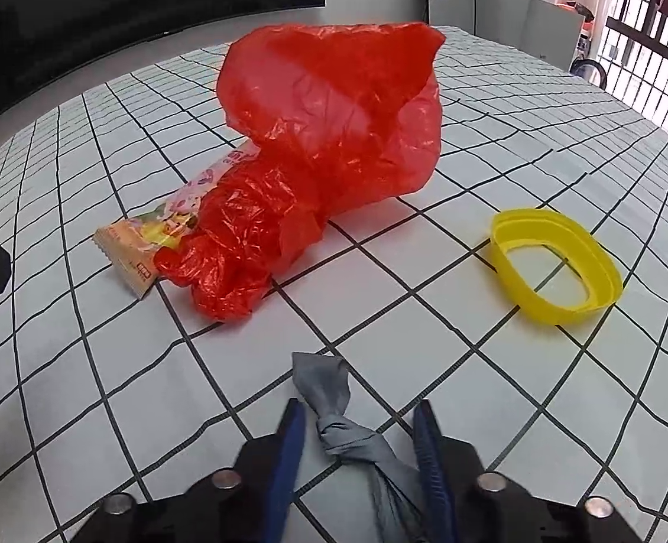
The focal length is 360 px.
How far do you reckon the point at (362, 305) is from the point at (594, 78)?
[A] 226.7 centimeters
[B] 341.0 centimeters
[B]
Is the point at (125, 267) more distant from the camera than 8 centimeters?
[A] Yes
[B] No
[A]
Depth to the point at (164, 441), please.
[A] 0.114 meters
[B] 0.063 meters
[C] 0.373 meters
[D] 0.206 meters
[A]
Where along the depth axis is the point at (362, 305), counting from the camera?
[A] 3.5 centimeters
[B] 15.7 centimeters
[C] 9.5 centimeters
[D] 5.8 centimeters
[B]
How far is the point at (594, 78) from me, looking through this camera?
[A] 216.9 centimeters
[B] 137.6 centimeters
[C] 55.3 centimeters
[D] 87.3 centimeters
[A]
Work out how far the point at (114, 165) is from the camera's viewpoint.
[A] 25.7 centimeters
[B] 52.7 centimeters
[A]
